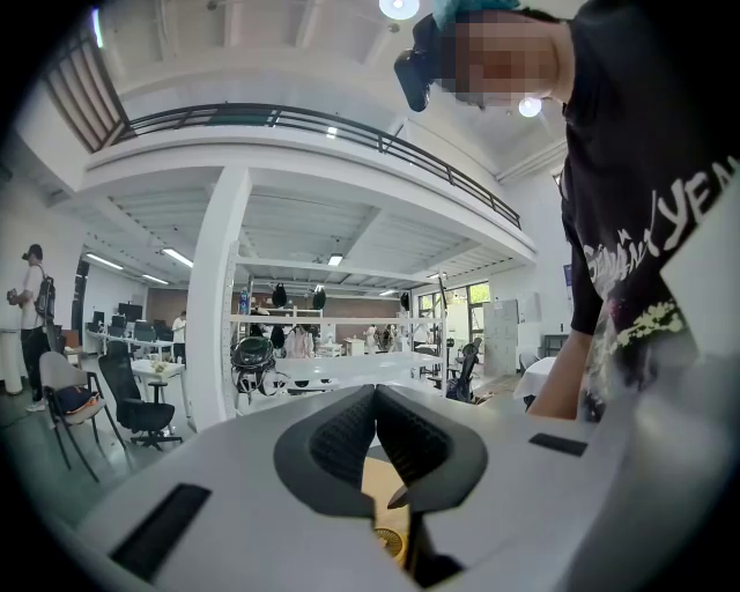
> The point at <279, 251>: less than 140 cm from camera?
No.
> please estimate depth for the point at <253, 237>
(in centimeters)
272 cm, roughly.
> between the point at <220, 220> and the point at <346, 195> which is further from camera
The point at <346, 195> is deeper.
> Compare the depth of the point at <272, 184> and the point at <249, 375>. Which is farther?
My answer is the point at <272, 184>.
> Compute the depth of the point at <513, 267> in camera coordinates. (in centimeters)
About 373 cm from the camera.
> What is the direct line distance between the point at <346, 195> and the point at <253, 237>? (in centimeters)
Just about 217 cm.
